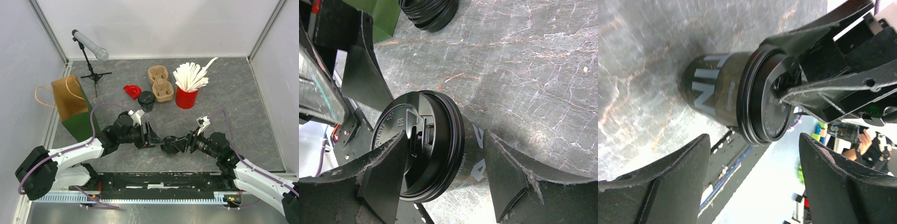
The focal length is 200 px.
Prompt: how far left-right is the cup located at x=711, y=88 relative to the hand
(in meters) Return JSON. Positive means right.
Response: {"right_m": -0.035}

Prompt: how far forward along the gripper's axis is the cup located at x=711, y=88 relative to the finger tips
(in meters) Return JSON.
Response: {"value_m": 0.045}

